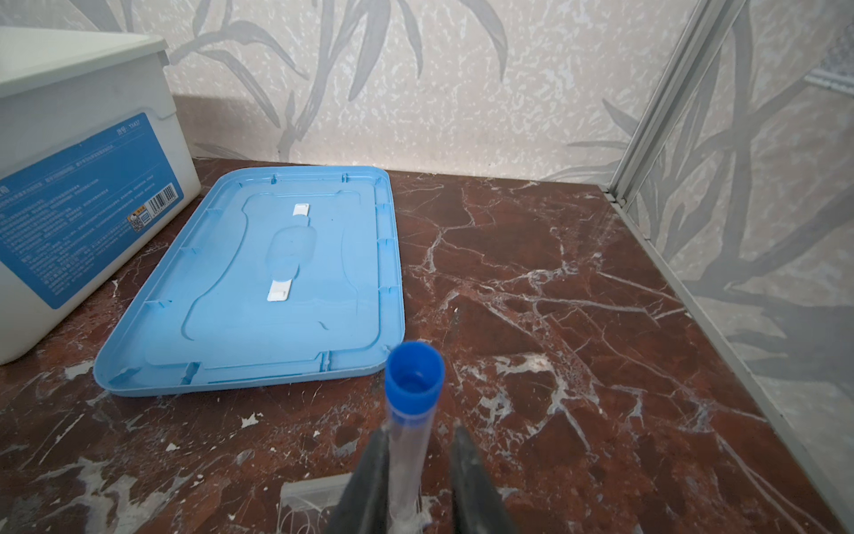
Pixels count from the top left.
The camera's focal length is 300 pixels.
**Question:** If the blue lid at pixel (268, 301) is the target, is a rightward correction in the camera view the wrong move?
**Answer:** yes

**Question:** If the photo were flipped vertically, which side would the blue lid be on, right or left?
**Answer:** left

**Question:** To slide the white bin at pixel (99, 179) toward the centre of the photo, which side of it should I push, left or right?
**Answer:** left

